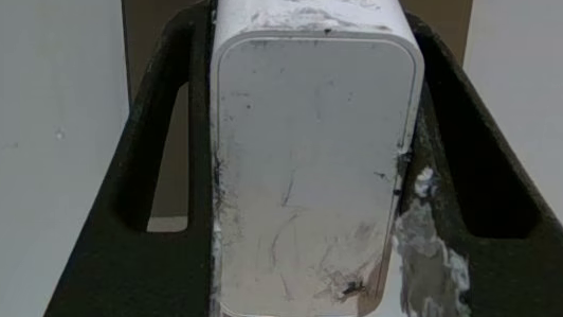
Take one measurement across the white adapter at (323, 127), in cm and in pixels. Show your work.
Real span: about 3.0 cm
Opposite edges: (212, 124), (414, 130)
Apparent span = sqrt((414 - 212)^2 + (130 - 124)^2) = 202 px
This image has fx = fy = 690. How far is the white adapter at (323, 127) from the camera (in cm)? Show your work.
Distance from the camera = focal length * real span / apparent span = 690 * 3.0 / 202 = 10.2 cm
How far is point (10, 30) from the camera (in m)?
0.19
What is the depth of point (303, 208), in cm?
10.8
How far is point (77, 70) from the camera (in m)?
0.19
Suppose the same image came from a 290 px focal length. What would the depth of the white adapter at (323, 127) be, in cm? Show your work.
Distance from the camera = focal length * real span / apparent span = 290 * 3.0 / 202 = 4.3 cm
